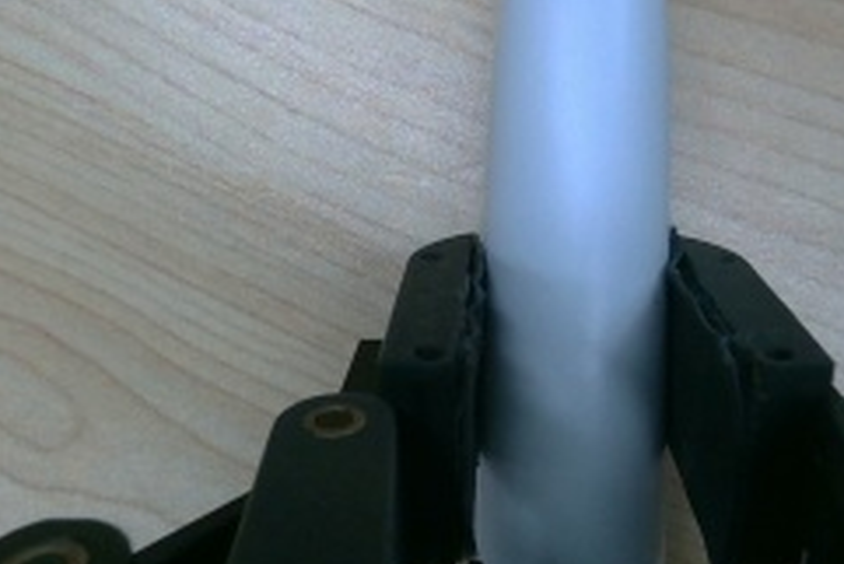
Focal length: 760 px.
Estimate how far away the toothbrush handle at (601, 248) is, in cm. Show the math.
True span ~ 2.1 cm
Edges: (485, 248), (667, 249)
Apparent span = sqrt((667 - 485)**2 + (249 - 248)**2) = 182 px
Distance from the camera = focal length * true span / apparent span = 760 * 2.1 / 182 = 8.8 cm
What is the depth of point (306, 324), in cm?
11.5
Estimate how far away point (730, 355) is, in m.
0.074
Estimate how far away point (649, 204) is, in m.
0.087
